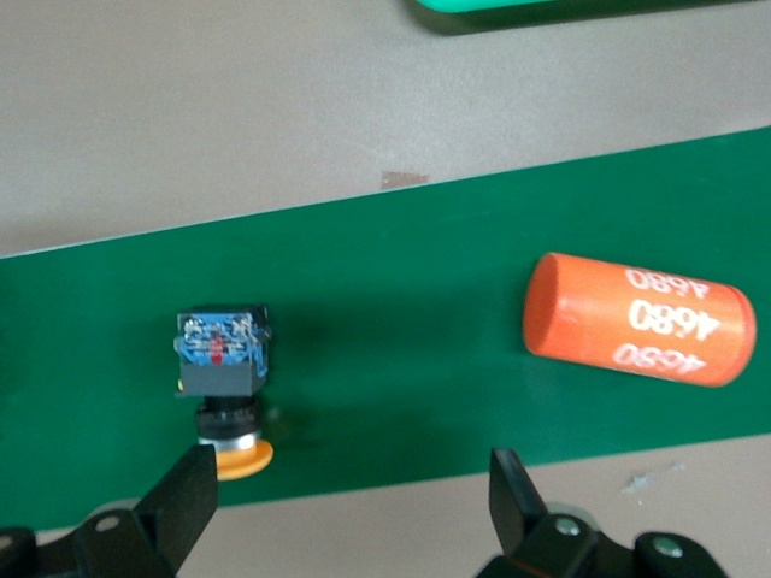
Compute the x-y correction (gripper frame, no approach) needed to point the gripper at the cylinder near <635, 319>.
Right: 4.5 inches; up: 1.7 inches.
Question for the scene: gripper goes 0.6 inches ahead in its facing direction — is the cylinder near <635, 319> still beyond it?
Yes.
